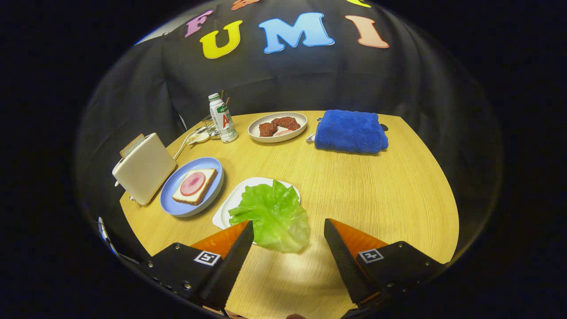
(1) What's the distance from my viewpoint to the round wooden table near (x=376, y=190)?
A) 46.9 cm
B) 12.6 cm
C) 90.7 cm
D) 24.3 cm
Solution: D
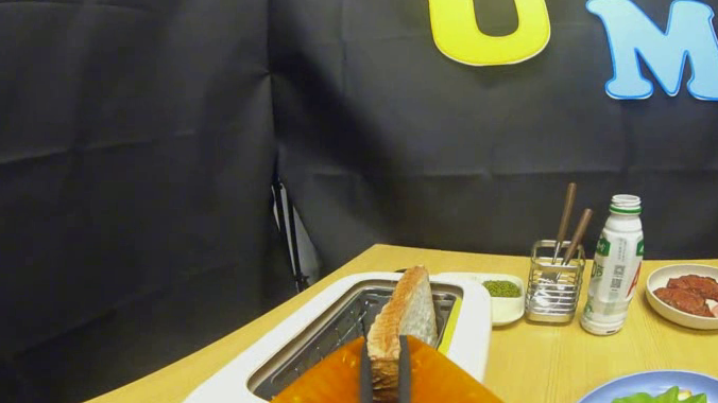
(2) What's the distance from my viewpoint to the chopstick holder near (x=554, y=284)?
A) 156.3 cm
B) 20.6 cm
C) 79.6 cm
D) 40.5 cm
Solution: D
